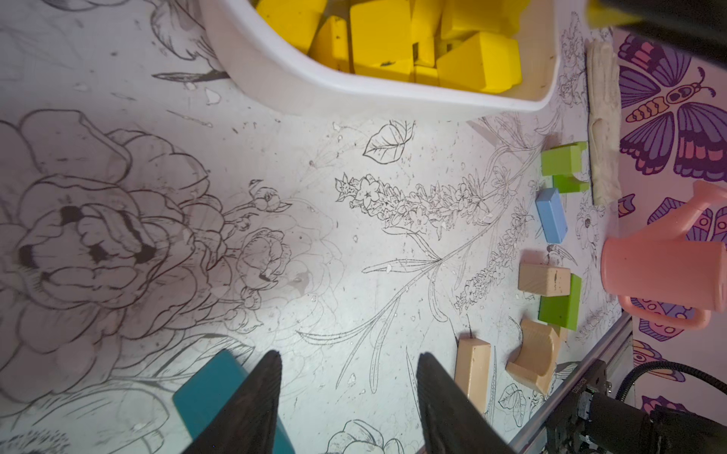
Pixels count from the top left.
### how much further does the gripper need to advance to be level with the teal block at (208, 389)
About 13 millimetres.

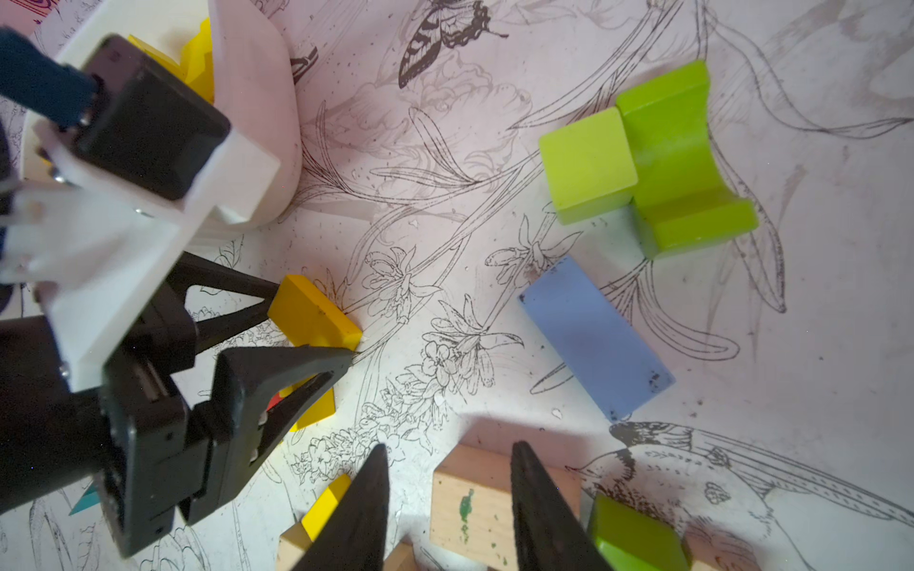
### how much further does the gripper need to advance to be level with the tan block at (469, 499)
About 19 millimetres.

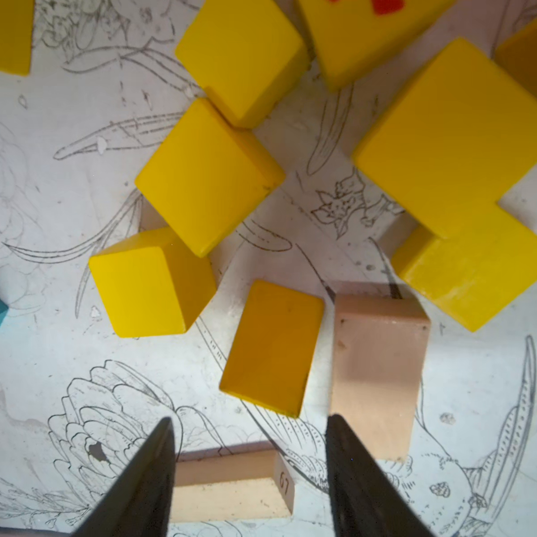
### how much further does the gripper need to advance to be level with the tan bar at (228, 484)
About 23 millimetres.

